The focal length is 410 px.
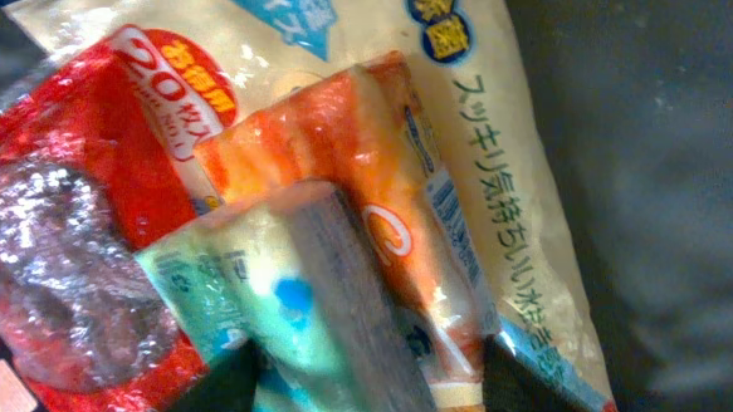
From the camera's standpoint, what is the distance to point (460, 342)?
0.091m

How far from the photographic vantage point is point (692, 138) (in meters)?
0.124

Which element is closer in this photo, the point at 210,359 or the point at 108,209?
the point at 210,359

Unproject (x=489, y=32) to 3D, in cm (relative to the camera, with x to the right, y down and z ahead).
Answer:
(2.8, -4.0, 9.3)

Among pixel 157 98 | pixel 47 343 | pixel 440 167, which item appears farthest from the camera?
pixel 47 343

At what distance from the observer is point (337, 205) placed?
0.081m

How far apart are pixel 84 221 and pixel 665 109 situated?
0.581 ft

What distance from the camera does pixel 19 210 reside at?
0.401 feet

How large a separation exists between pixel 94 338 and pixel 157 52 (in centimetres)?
9.4

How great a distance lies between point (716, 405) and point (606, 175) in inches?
4.09

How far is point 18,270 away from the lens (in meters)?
0.130

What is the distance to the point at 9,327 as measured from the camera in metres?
0.139

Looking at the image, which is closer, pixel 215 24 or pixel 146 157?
pixel 215 24

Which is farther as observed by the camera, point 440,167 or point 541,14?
point 541,14

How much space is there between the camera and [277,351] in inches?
3.16

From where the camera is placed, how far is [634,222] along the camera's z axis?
13.4 cm

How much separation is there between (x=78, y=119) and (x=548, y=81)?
0.137 metres

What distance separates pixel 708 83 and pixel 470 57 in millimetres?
82

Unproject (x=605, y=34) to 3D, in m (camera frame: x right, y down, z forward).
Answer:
(0.070, -0.050, 0.119)

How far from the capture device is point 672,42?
11.7 cm

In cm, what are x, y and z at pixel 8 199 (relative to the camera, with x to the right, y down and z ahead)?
(-10.7, -0.2, 12.2)

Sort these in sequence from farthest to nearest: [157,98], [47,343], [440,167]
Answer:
[47,343]
[157,98]
[440,167]

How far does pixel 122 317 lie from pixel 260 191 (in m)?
0.075
